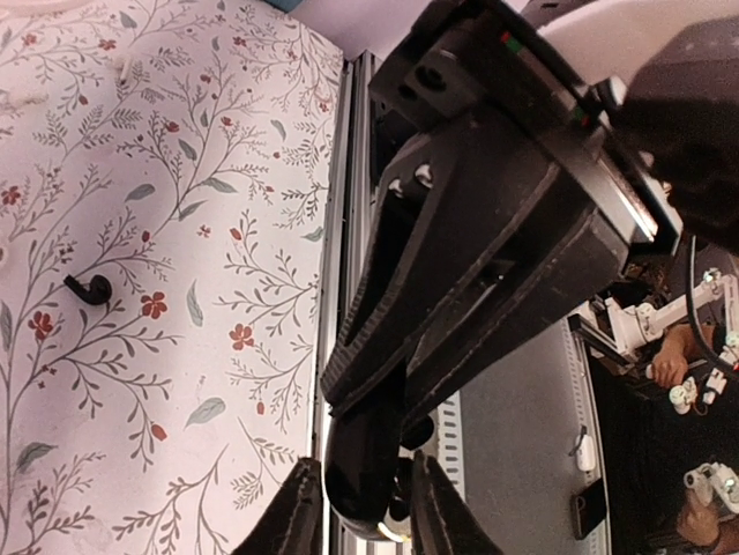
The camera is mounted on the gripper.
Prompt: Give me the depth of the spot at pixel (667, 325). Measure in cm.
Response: 76.3 cm

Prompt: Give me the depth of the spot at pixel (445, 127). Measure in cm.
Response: 9.0 cm

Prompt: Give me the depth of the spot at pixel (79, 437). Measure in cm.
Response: 15.9 cm

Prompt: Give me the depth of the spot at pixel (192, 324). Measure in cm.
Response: 23.4 cm

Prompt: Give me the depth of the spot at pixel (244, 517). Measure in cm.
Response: 19.9 cm

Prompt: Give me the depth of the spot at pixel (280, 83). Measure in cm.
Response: 39.8 cm

